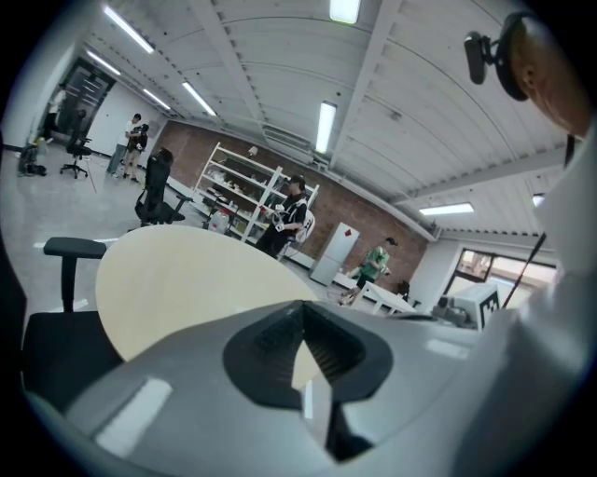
camera to the surface at (x=284, y=213) distance pls
(in m) Reply in plain English.

The camera is 1.56 m from the surface at (x=284, y=213).

Give me the range from the camera to the surface at (x=310, y=179). (in m) Reply in plain English.

Around 3.47 m.

What is the range offset of the surface at (x=193, y=175) behind the surface at (x=187, y=311)? (in m) Reply in plain English.

Something like 3.19 m.

Can you estimate how far the surface at (x=315, y=289) is from the surface at (x=376, y=155)? (in m) Reply in plain English.

Around 2.79 m, point to point.

More than 0.9 m between the camera and the surface at (x=376, y=155)? (Y/N)

Y

Identify the one closer to the camera: the surface at (x=315, y=289) or the surface at (x=409, y=241). Reply in plain English.

It's the surface at (x=315, y=289).

